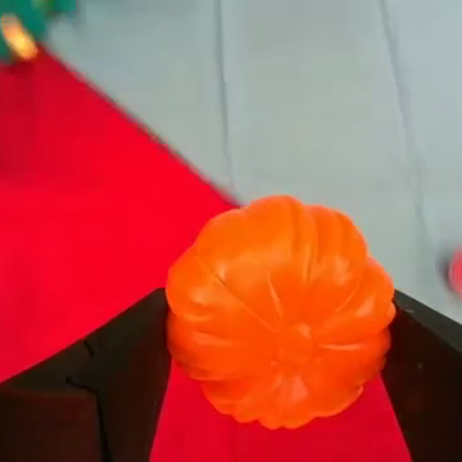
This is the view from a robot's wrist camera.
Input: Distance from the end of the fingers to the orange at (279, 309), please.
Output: Roughly 1.0 inches.
